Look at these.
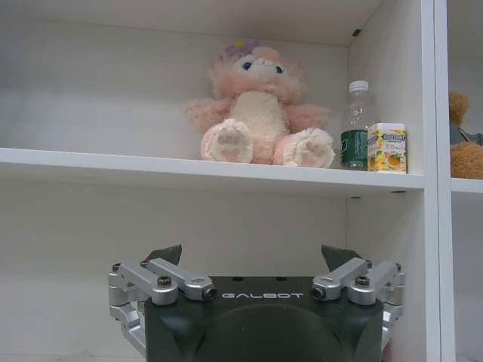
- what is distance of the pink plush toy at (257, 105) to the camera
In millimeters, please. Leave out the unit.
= 491
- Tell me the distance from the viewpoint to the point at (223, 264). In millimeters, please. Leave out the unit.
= 593
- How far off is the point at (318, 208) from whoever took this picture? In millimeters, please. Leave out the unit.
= 619
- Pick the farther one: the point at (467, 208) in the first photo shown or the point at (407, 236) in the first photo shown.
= point at (467, 208) in the first photo shown
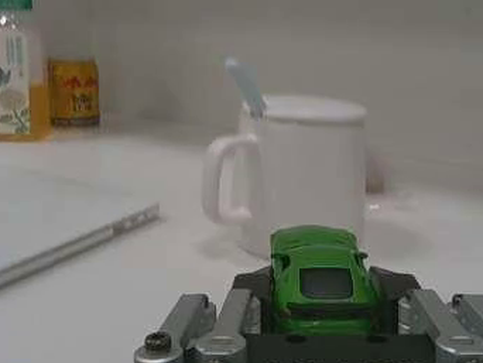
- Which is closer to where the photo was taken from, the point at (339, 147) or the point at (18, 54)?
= point at (339, 147)
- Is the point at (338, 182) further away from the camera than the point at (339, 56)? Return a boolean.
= False
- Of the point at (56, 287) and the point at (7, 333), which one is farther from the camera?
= point at (56, 287)
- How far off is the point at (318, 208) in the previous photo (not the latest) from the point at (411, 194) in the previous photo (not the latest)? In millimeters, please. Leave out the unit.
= 223
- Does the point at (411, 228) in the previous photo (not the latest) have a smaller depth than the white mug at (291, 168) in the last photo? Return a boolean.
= False
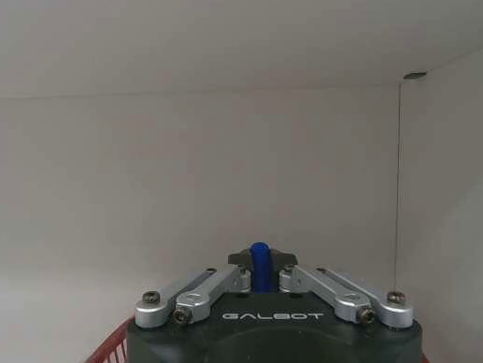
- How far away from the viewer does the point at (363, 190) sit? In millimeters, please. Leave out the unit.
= 325
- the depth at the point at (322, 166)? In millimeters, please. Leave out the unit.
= 327
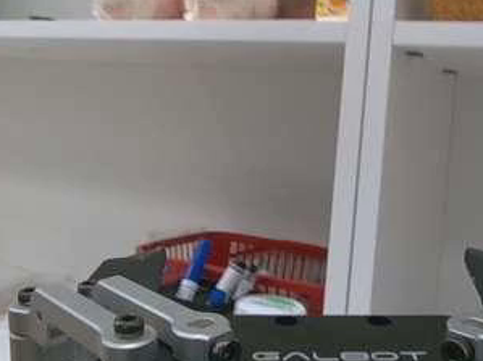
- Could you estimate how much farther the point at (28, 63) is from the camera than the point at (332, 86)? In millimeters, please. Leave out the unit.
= 252
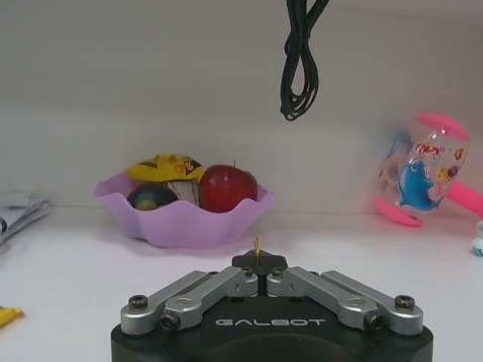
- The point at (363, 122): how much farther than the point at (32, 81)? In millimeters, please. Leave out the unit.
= 105
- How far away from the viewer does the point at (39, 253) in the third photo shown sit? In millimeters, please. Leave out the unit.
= 366
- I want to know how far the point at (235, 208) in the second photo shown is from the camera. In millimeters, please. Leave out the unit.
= 371
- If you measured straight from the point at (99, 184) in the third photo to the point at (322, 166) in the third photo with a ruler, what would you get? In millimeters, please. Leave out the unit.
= 211
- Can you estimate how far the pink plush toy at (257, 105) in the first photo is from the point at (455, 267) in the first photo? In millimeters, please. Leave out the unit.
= 551
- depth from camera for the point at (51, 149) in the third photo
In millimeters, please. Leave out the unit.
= 353
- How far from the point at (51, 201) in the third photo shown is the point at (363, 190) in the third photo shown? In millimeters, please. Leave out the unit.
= 296
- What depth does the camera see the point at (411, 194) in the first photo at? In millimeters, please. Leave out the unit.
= 412
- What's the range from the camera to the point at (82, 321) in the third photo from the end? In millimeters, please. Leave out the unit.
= 367
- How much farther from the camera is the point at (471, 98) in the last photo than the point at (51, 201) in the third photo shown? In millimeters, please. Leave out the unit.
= 342
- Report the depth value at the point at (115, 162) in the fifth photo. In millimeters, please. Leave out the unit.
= 597
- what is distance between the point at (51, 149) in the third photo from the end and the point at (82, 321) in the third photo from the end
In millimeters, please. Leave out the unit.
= 174
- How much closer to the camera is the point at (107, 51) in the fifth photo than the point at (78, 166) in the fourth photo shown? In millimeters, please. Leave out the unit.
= 394
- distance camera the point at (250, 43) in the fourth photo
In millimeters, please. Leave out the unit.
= 549
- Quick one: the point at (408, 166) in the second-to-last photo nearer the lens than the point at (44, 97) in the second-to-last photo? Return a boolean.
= True
